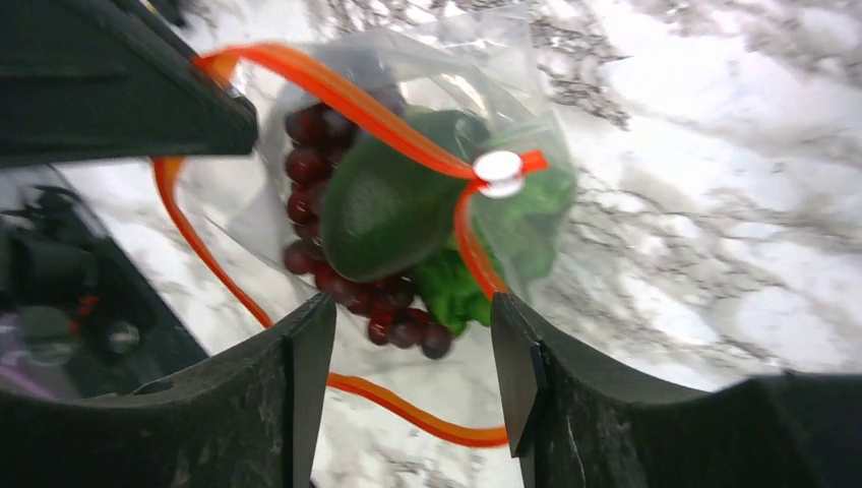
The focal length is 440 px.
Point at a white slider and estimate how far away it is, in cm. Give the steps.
Location: (498, 167)
Opposite edges: (495, 150), (501, 197)
Apparent span = √((501 - 495)² + (197 - 150)²) = 47 px
True span ≈ 1.6 cm
Distance = focal length × true span / apparent span = 440 × 1.6 / 47 = 15.0 cm
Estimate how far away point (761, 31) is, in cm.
31.4
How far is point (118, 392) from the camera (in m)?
0.41
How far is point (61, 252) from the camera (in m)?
0.40
